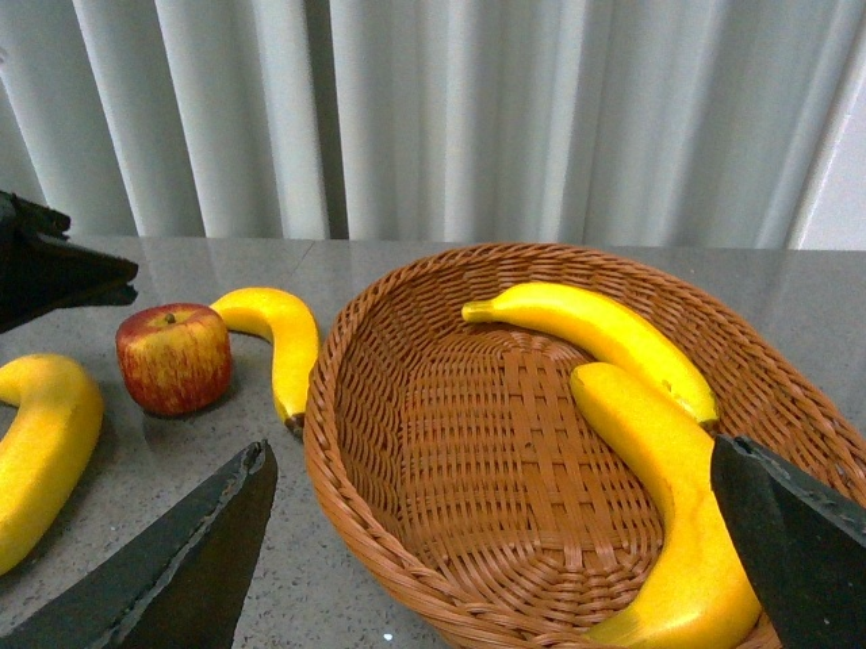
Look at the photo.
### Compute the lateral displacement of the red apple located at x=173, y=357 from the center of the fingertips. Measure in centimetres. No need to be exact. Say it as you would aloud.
left seventeen centimetres

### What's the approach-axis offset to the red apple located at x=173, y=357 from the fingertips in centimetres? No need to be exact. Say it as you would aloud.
twenty centimetres

